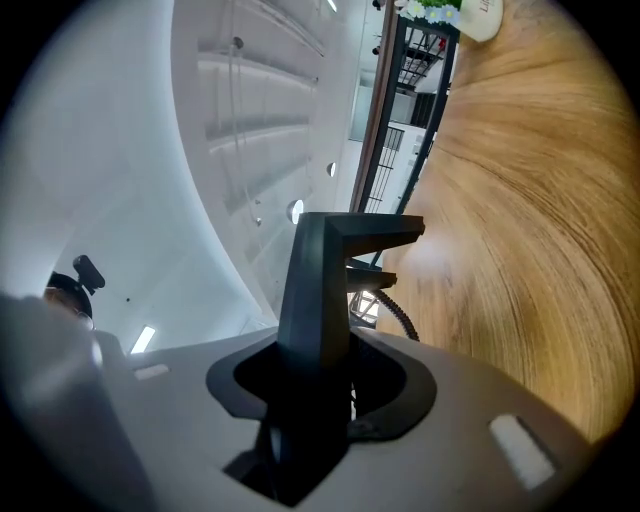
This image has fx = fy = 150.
Measured from the camera, the surface at column 413, row 173 is 52.3 centimeters away.
The camera's distance to the surface at column 221, row 324 is greater than its distance to the surface at column 435, row 304 by 231.1 centimeters.
Along the camera's viewing axis, the surface at column 443, row 278 is 23.1 centimeters out.
Between the surface at column 208, row 224 and the surface at column 411, row 202, the one that lies farther from the camera is the surface at column 208, row 224.
Relative to the camera, the surface at column 247, row 309 sits at a depth of 282.2 centimeters.
The distance from the surface at column 247, row 309 to the surface at column 411, row 202 is 325.7 centimeters.
